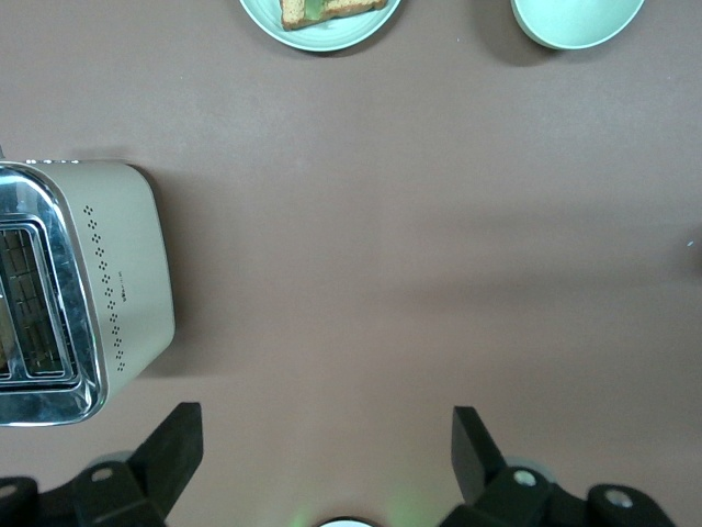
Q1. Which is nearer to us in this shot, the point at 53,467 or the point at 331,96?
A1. Comparing the point at 53,467 and the point at 331,96, the smaller distance from the camera belongs to the point at 331,96.

